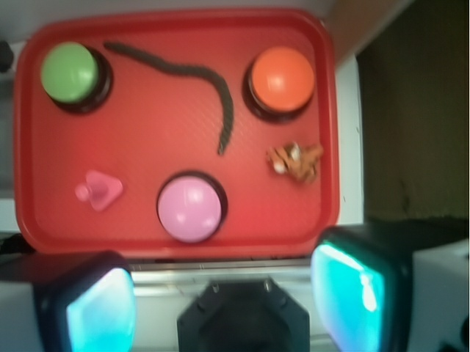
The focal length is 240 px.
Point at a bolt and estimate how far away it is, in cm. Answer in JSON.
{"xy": [98, 191], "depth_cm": 27.2}
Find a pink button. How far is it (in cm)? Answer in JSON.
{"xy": [189, 207], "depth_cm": 26.1}
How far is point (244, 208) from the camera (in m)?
0.294
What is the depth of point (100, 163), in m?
0.295
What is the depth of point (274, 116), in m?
0.287
